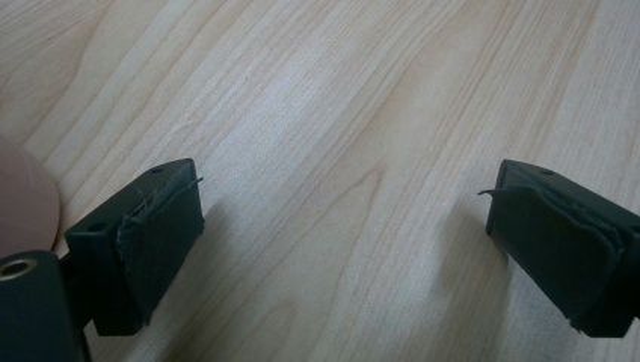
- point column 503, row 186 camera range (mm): 86
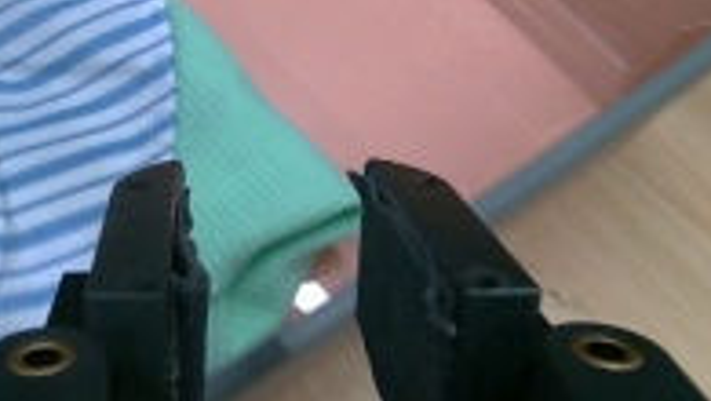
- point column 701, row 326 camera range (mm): 254
